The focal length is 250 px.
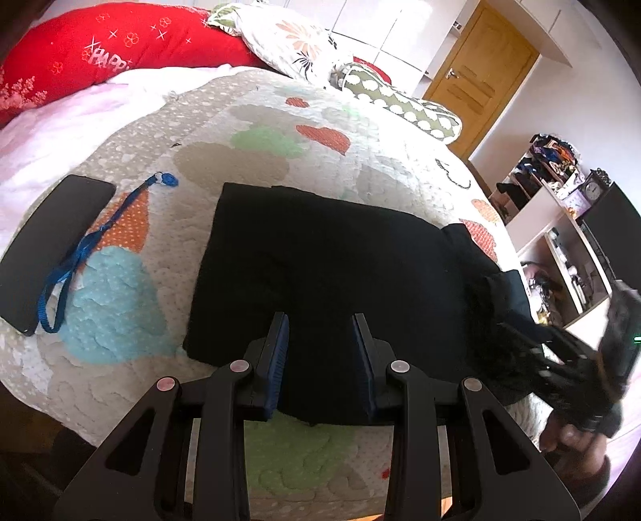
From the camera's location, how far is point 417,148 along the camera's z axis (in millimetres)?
484

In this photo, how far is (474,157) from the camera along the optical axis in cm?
255.8

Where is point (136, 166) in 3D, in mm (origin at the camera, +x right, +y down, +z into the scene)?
(-192, -101, 198)

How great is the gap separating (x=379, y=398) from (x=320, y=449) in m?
0.094

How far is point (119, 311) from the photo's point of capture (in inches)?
4.80

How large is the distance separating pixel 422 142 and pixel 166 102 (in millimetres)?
586

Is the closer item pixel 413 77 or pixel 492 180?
pixel 413 77

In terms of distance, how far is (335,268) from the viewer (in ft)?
0.539

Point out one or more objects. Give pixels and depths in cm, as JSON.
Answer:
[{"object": "bed", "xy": [132, 249], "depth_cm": 15.0}, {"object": "black pants", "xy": [321, 265], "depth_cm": 16.2}]

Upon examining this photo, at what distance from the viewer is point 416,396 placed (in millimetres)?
60

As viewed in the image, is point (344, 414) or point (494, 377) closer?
point (344, 414)

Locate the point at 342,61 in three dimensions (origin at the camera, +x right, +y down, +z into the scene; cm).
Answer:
(9.3, -73.4, 68.1)

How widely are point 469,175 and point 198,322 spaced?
69.7cm

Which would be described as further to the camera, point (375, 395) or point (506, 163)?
point (506, 163)

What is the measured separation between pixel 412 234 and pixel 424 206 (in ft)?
0.490

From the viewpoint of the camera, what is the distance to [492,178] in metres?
2.212

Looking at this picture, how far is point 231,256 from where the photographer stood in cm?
14.7

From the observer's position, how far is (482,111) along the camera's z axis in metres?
2.114
